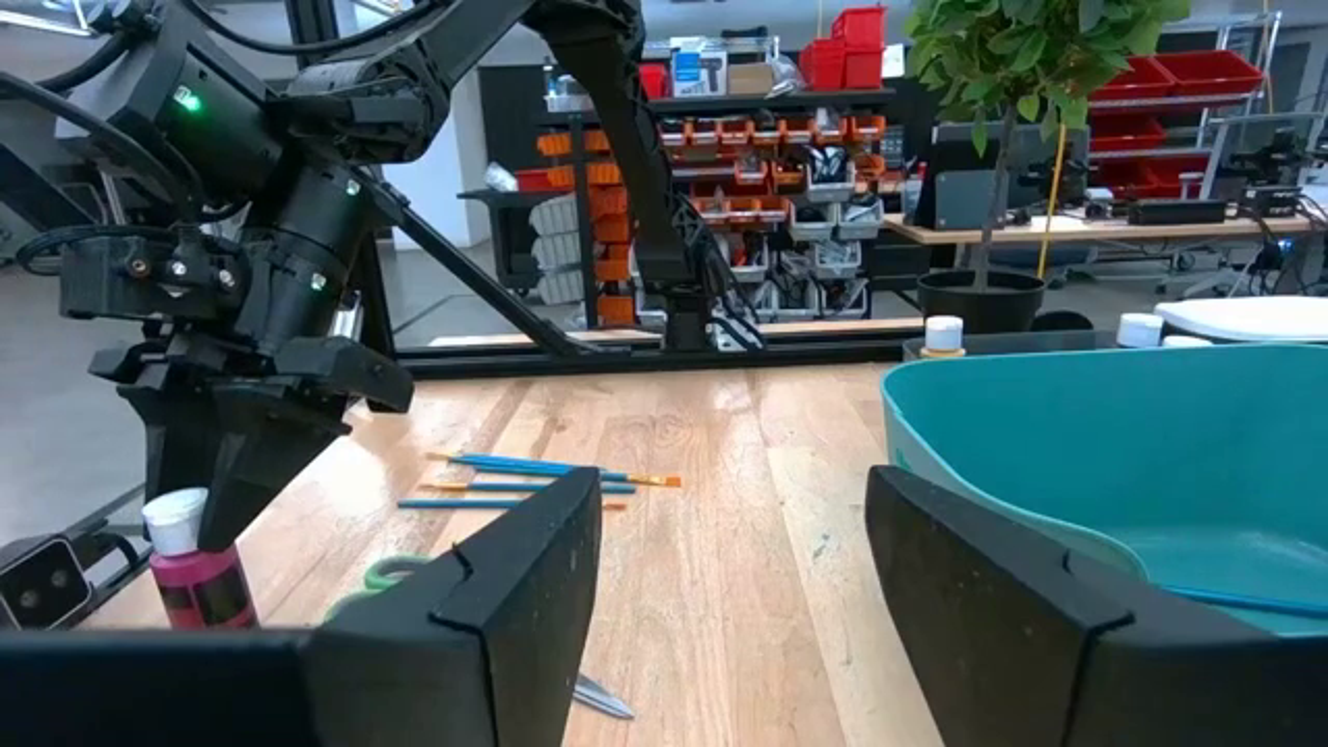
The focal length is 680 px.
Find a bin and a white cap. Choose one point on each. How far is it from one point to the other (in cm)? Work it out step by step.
Bin: at (1158, 474), depth ≈ 37.7 cm
White cap: at (173, 511), depth ≈ 30.1 cm
Offset in the image plane ≈ 50.1 cm
Depth offset = 37.7 - 30.1 = 7.6 cm
Straight-line distance = √(offset in the image plane² + depth offset²) = √(50.1² + 7.6²) = 50.7 cm
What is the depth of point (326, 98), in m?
0.34
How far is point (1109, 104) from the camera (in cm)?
353.6
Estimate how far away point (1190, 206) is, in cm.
217.0
